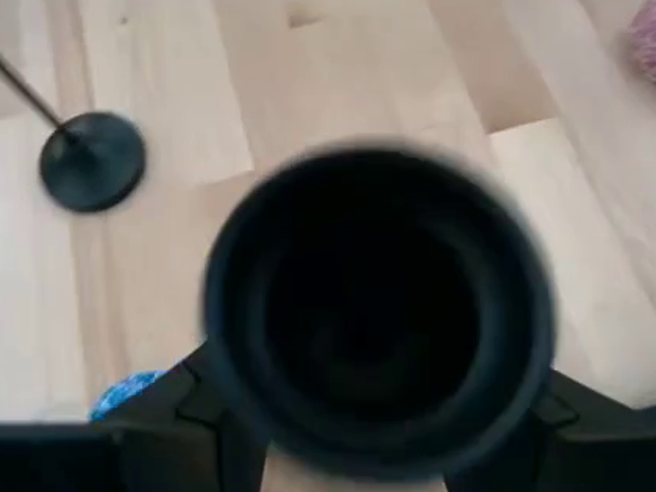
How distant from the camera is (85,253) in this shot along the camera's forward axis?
295mm

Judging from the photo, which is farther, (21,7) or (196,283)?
(21,7)

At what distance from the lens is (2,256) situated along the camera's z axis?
29.7 centimetres

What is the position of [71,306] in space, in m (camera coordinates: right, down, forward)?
(-0.148, 0.035, 0.285)

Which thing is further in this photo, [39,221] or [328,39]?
[328,39]

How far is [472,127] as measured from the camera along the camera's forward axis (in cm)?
31.0

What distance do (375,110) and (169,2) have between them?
0.171 m

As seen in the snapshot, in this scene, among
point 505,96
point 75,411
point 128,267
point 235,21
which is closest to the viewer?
point 75,411

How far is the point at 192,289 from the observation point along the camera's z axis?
0.285 meters

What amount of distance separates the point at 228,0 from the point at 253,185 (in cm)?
14.8

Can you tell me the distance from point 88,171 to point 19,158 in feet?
0.192

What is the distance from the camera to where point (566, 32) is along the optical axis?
1.080 feet

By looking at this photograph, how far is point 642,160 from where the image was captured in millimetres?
299

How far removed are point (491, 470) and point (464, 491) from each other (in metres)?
0.011

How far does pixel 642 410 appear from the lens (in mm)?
244

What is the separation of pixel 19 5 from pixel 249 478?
41.0 centimetres

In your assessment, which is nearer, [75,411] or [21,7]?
[75,411]

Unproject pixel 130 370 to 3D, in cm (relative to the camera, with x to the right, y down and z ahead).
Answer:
(-10.8, 6.8, 27.2)

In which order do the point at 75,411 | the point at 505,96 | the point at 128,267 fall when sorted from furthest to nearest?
the point at 505,96 → the point at 128,267 → the point at 75,411

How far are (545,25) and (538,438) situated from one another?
335 millimetres

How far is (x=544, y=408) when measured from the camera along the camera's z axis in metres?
0.065

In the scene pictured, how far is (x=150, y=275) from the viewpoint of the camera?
28.8 centimetres

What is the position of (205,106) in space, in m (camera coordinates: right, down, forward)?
(-0.079, -0.090, 0.323)
